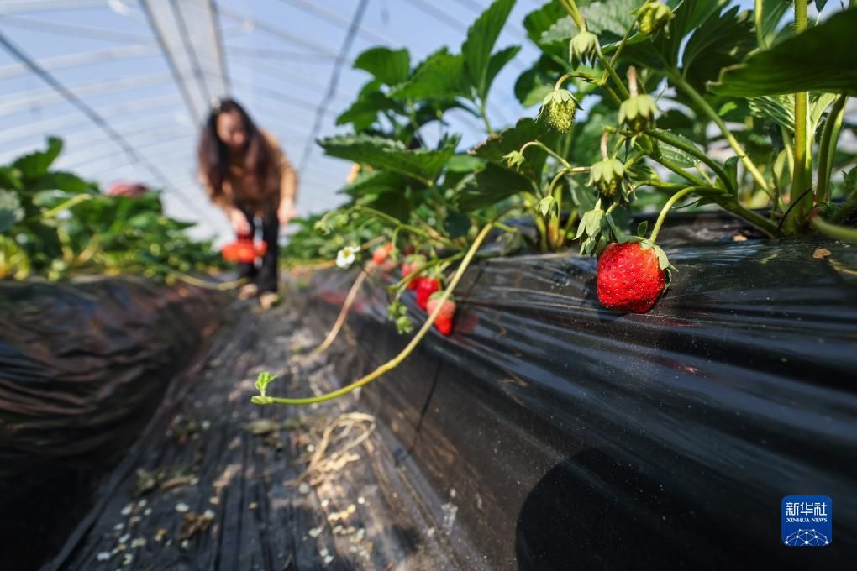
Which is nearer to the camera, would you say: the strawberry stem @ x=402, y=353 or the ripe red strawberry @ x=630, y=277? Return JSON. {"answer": "ripe red strawberry"}
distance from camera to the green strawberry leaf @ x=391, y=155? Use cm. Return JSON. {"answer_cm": 39.4}
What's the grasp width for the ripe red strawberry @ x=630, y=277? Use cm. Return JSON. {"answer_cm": 3.4}
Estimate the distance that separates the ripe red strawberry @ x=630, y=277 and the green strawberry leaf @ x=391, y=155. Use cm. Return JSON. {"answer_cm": 20.4}
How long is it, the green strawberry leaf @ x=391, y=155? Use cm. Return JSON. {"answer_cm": 9.4}
